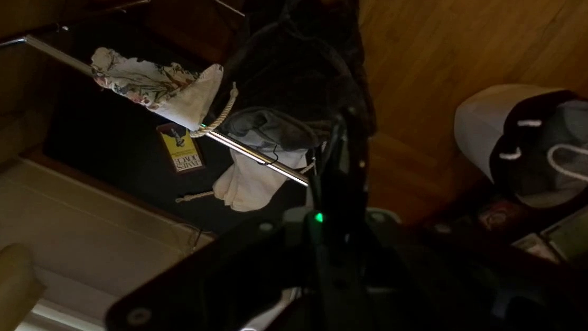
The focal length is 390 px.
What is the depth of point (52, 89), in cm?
145.0
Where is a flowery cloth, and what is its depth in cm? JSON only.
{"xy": [175, 91], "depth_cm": 83.3}
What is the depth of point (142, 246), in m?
1.761
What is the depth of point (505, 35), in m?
1.542
